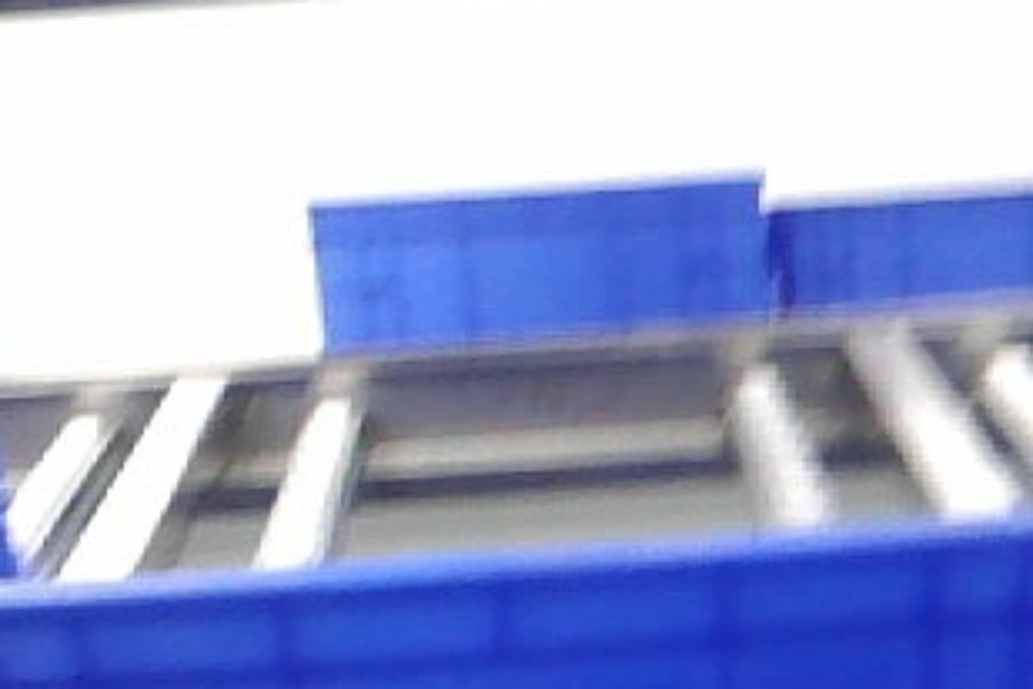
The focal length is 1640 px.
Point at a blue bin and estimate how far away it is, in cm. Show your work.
Location: (623, 255)
Edge pixels: (322, 278), (762, 252)
Size in the image = √((762 - 322)² + (278 - 252)²) = 441 px
Real size ≈ 41.9 cm
Depth = focal length · real size / size in the image = 1640 · 41.9 / 441 = 155.8 cm
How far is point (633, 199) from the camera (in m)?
1.552
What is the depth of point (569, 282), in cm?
156.9
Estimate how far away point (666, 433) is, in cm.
120.2
